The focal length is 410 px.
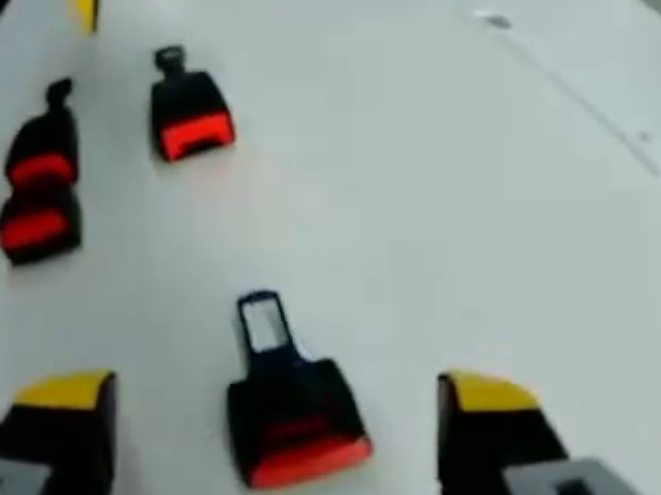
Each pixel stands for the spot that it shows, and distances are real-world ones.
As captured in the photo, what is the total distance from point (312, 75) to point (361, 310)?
0.202 m

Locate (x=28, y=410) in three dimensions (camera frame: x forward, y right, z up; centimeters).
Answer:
(7.1, -6.6, -4.1)

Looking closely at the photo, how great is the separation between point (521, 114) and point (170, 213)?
0.274m

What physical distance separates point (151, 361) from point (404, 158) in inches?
7.51

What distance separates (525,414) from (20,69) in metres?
0.505

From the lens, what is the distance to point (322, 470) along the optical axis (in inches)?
5.36

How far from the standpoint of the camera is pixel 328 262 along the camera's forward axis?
0.213m

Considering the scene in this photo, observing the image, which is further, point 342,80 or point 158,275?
point 342,80

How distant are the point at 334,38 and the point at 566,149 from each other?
22.8 centimetres

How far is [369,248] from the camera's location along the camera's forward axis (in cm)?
21.9

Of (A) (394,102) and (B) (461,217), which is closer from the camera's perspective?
(B) (461,217)

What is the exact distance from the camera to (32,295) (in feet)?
0.613

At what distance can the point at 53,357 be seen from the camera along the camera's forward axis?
0.169 metres

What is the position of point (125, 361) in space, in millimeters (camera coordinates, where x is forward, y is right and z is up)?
(174, -95, -57)

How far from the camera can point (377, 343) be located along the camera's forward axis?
0.190 meters

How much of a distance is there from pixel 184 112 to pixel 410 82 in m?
0.180

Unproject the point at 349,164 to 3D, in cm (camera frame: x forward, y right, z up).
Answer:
(25.3, 1.3, 5.1)

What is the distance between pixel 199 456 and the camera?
15.4 cm

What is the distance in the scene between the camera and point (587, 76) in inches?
13.60

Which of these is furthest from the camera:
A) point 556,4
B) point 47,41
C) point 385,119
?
point 556,4

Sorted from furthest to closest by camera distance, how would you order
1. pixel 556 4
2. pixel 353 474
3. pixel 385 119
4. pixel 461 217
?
pixel 556 4 > pixel 385 119 > pixel 461 217 > pixel 353 474

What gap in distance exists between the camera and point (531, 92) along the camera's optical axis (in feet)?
1.033
